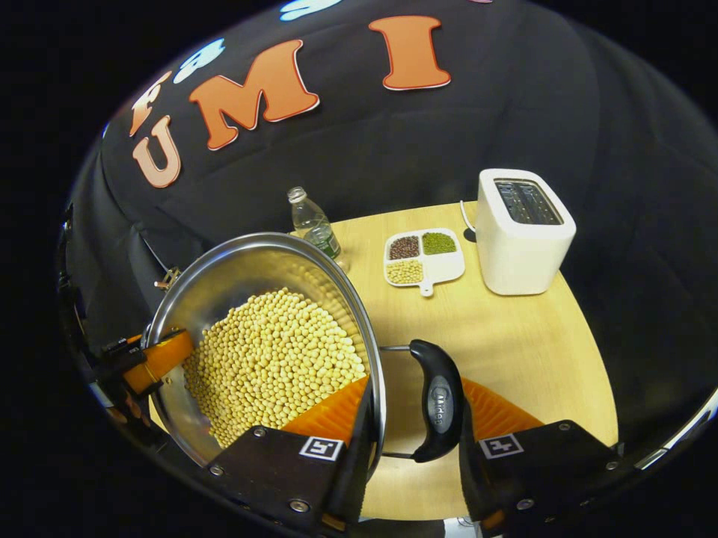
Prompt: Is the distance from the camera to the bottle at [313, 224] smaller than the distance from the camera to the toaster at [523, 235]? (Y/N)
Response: N

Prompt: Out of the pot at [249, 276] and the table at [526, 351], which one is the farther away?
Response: The table

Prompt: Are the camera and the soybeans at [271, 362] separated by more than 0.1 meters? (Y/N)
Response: Y

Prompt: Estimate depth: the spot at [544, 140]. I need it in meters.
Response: 0.419 meters

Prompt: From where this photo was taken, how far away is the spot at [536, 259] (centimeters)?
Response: 26.6 centimeters

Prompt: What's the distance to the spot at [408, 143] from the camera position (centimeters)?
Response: 53.7 centimeters

